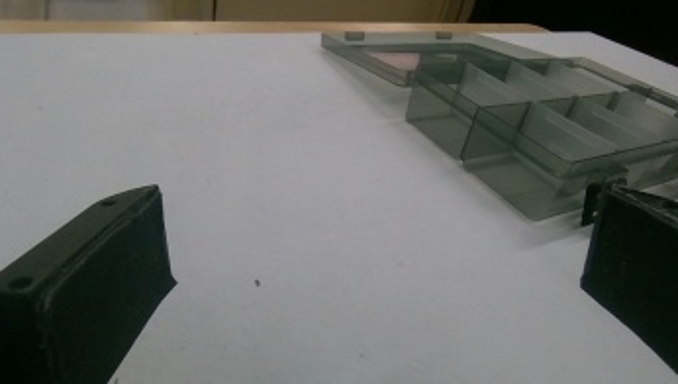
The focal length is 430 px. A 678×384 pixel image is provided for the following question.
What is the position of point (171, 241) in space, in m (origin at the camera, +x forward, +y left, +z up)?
(0.187, 0.075, -0.022)

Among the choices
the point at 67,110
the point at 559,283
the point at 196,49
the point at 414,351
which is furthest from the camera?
the point at 196,49

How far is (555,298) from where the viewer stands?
0.644 feet

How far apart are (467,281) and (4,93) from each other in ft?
0.983

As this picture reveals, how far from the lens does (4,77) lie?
278 mm

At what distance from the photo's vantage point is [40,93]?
0.270 metres

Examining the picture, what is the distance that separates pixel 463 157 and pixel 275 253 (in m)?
0.145

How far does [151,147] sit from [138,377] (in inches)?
5.55

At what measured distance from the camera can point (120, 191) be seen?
0.208 metres

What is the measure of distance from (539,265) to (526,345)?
53 mm

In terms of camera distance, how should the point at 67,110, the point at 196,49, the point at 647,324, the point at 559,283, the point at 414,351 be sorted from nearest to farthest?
the point at 647,324, the point at 414,351, the point at 559,283, the point at 67,110, the point at 196,49

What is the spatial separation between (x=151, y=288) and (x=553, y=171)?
0.200 metres

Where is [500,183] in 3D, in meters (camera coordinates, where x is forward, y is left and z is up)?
(0.252, -0.095, 0.005)

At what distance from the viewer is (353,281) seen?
186 mm

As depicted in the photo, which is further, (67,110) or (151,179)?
(67,110)

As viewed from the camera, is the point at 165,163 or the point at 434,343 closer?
the point at 434,343

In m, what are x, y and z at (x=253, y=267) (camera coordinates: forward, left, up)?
(0.183, 0.037, -0.033)

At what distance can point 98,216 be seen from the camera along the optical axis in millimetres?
75

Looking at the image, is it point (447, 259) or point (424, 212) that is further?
point (424, 212)

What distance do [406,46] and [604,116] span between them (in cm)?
22.5

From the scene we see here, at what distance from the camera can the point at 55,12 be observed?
88.11 inches

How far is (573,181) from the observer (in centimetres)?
22.2

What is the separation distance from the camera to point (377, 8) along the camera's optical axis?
175.1 cm
